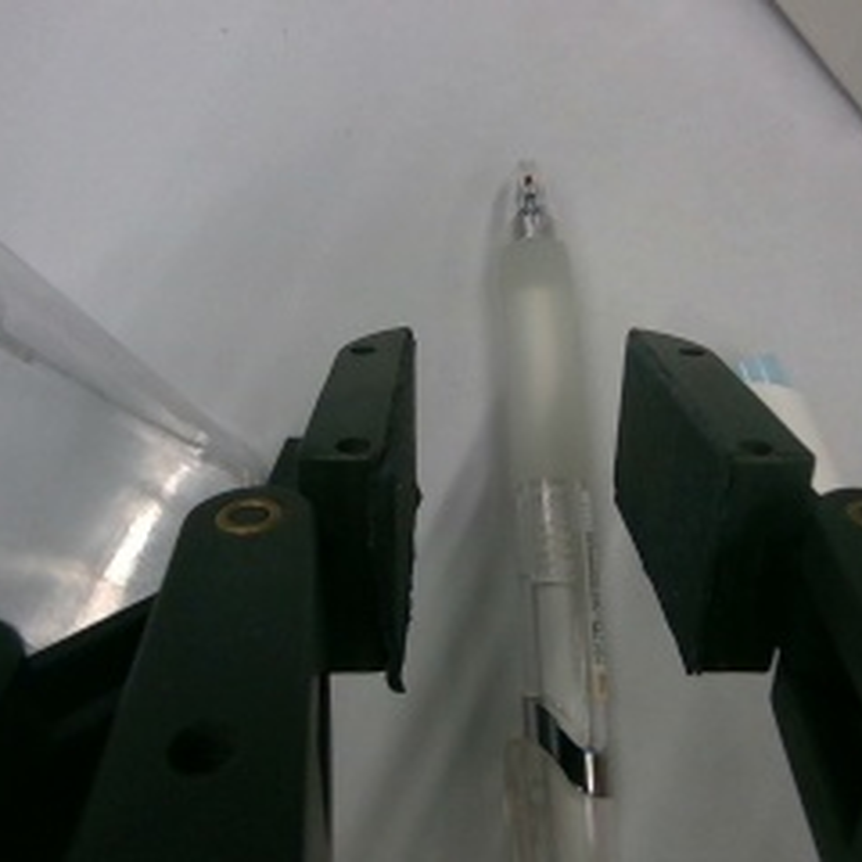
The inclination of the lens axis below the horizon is 76 deg.
